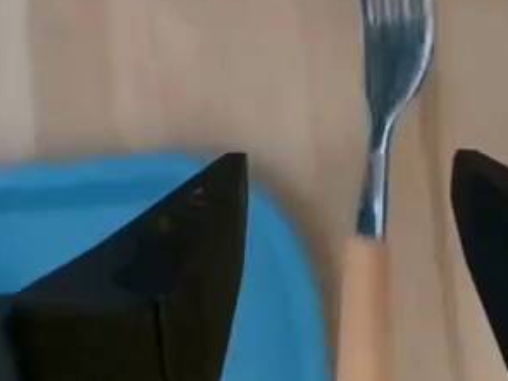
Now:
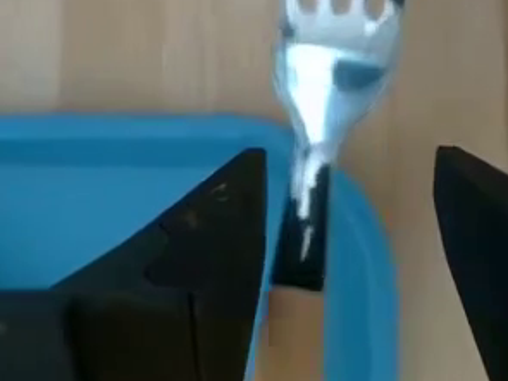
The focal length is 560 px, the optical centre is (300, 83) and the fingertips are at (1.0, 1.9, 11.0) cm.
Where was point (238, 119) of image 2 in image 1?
[181, 150]
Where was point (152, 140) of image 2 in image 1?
[108, 177]
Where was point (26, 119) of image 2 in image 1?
[5, 171]
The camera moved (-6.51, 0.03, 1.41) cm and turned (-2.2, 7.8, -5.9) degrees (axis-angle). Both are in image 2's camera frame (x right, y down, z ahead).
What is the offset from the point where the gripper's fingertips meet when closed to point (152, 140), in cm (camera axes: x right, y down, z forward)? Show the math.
Match in image 1: (108, 177)
Lens distortion: small
Corrected for the turn = (108, 177) rotated by (2.2, -7.8, 5.9) degrees = (11, 135)
Disparity in x = 11 - 152 = -141 px
Pixels from centre = 11 - 300 = -289 px
Depth = (focal length * move right - pixels from centre * move ahead) / disparity = (560 * (-6.51) - (-289) * 1.41) / (-141) = (-3645.6 - (-407.49)) / (-141) = -3238.11 / (-141) = 23.0 cm
Right of the camera = (x - centre x) * depth / focal length = (152 - 300) * 23.0 / 560 = -6.1 cm
Down from the camera = (y - centre y) * depth / focal length = (140 - 83) * 23.0 / 560 = 2.3 cm
Offset = (right, down, depth) - fingertips = (-6.1, 2.3, 23.0) - (1.0, 1.9, 11.0) = (-7.1, 0.4, 12.0) cm
Between the fingers? no
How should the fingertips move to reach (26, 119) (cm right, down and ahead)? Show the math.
Match in image 1: (5, 171)
Lens distortion: small
Corrected for the turn = (5, 171) rotated by (2.2, -7.8, 5.9) degrees = (-106, 118)
Disparity in x = -106 - 26 = -132 px
Pixels from centre = -106 - 300 = -406 px
Depth = (focal length * move right - pixels from centre * move ahead) / disparity = (560 * (-6.51) - (-406) * 1.41) / (-132) = (-3645.6 - (-572.46)) / (-132) = -3073.14 / (-132) = 23.3 cm
Right of the camera = (x - centre x) * depth / focal length = (26 - 300) * 23.3 / 560 = -11.4 cm
Down from the camera = (y - centre y) * depth / focal length = (119 - 83) * 23.3 / 560 = 1.5 cm
Offset = (right, down, depth) - fingertips = (-11.4, 1.5, 23.3) - (1.0, 1.9, 11.0) = (-12.4, -0.4, 12.3) cm
Between the fingers? no
